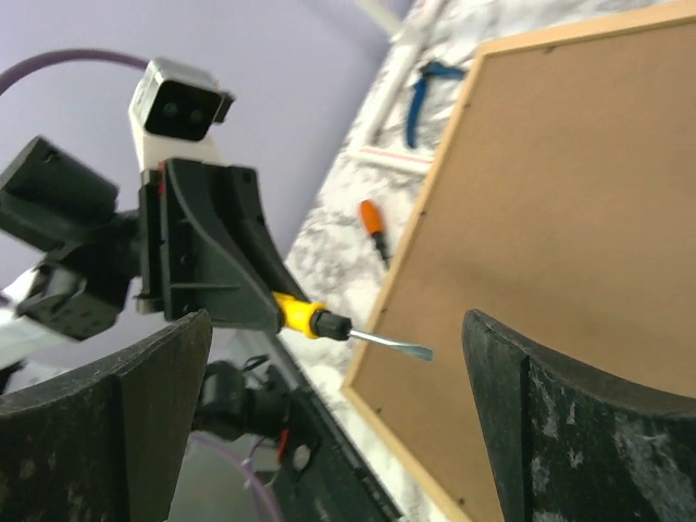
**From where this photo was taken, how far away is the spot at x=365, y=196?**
0.658 m.

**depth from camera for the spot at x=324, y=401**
0.563 m.

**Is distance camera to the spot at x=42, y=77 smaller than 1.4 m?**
Yes.

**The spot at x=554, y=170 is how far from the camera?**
0.363 m.

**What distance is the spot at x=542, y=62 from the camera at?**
0.402 m.

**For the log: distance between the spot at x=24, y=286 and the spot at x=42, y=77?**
0.411 m.

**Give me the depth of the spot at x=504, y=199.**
0.399 m.

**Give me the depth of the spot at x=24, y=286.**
0.356 m.

